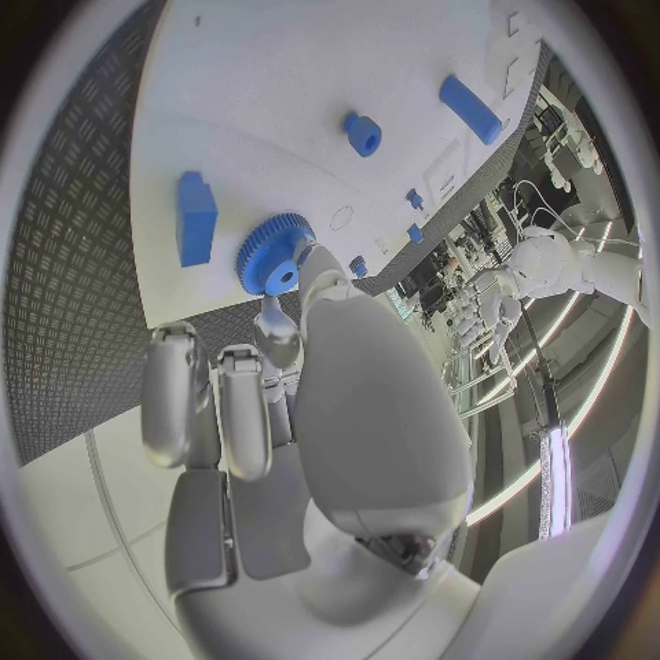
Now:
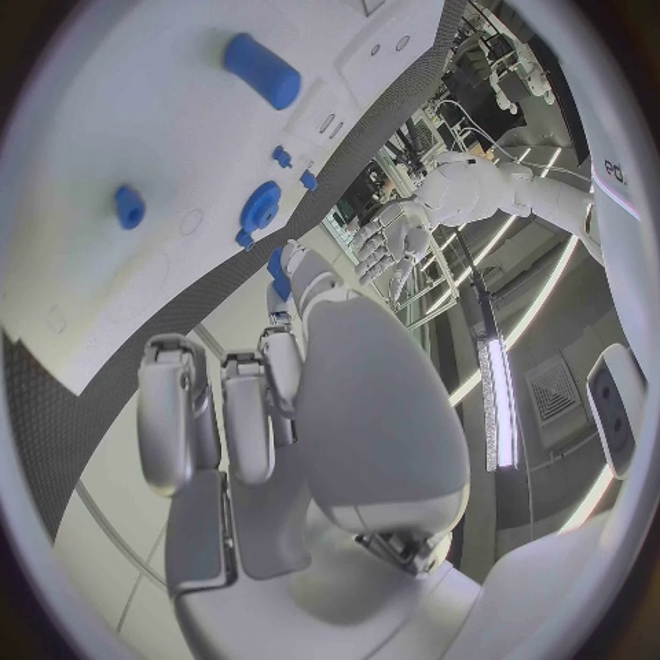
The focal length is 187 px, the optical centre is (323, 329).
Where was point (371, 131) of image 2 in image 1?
[460, 203]
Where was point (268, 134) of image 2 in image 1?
[416, 170]
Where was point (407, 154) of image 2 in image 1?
[479, 233]
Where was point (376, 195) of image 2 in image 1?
[440, 273]
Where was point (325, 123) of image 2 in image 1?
[446, 181]
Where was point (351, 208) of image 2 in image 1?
[414, 283]
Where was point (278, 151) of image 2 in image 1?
[412, 194]
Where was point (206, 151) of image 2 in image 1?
[385, 153]
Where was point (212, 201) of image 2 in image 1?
[360, 209]
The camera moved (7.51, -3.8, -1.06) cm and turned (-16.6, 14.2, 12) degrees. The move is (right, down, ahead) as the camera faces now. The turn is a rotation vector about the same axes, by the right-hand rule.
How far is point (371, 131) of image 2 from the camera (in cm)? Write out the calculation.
Match in image 1: (460, 203)
Lens distortion: too large to triangulate
Depth by eye ≈ 32.6 cm
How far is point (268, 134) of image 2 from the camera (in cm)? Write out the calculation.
Match in image 1: (416, 170)
Lens distortion: too large to triangulate
Depth by eye ≈ 12.7 cm
